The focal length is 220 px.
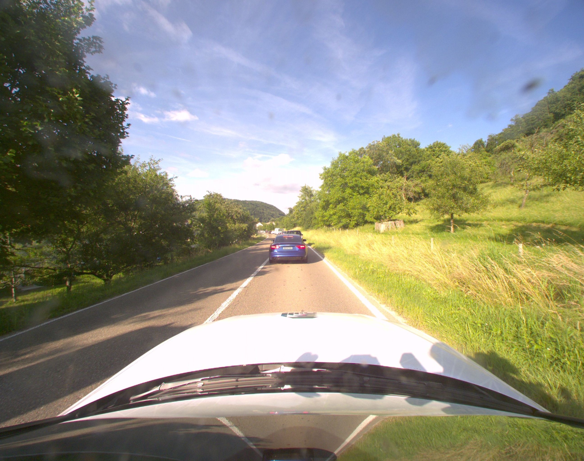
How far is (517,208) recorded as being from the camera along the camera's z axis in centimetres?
1780

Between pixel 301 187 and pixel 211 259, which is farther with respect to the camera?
pixel 301 187

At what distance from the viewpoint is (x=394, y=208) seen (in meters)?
21.8

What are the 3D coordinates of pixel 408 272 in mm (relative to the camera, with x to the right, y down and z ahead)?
(3316, 1260, 6472)

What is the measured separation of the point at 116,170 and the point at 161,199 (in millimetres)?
3729

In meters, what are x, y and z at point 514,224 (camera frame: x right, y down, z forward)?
(14.32, -0.29, 14.36)

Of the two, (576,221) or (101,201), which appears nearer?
(101,201)

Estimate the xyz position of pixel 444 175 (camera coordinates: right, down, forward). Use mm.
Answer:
(10016, -3542, 14731)

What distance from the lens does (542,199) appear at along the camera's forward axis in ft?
58.8

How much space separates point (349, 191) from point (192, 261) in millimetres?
25123

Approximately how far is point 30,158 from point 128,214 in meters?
6.17

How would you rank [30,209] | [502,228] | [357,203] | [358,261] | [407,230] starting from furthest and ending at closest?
1. [357,203]
2. [407,230]
3. [502,228]
4. [358,261]
5. [30,209]

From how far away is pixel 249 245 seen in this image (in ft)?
75.0

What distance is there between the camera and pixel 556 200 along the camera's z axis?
16817 mm

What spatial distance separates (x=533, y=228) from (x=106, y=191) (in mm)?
20145

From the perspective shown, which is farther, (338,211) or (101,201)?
(338,211)

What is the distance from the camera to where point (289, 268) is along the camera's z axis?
8766 millimetres

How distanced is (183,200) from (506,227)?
2006 centimetres

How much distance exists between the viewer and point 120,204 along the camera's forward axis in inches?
363

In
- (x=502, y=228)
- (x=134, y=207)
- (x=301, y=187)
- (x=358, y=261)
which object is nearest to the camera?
(x=358, y=261)

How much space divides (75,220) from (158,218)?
11.8 ft

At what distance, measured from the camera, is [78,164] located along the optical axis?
5.04 m

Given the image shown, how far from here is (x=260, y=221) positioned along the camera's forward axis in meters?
39.8
